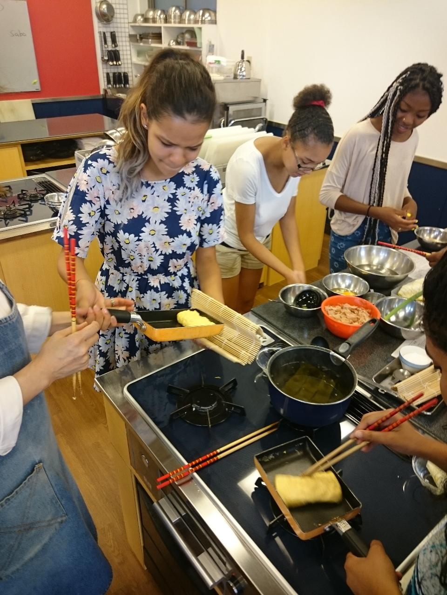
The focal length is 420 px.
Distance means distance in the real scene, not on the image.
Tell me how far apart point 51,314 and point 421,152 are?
10.5 feet

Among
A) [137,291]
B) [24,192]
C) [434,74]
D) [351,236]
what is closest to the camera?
[137,291]

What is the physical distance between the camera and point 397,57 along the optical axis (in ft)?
10.5

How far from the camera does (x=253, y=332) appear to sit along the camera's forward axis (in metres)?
1.13

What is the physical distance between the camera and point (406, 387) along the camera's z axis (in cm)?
111

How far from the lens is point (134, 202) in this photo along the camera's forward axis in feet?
4.11

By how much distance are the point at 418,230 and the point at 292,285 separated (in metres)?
0.87

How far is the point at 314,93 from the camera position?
167 cm

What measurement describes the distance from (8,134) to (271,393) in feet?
13.1

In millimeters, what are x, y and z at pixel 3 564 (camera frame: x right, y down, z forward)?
(-489, 595, 929)

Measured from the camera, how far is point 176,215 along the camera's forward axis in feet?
4.28

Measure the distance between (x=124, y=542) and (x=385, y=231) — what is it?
6.07 ft

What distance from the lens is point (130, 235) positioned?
50.2 inches

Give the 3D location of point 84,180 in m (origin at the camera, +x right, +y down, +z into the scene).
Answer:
(-0.40, -0.34, 1.21)

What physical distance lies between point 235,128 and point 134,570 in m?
2.53

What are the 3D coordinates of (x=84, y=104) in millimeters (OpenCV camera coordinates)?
(-1841, -2554, 5508)

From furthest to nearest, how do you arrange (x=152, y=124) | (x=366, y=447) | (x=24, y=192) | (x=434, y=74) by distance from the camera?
(x=24, y=192) > (x=434, y=74) > (x=152, y=124) > (x=366, y=447)

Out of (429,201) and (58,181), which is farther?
(429,201)

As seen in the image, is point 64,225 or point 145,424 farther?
point 64,225

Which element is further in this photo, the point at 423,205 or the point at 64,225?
the point at 423,205

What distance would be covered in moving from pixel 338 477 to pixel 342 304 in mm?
703

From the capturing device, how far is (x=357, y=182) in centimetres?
204

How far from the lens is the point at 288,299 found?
1.50 m
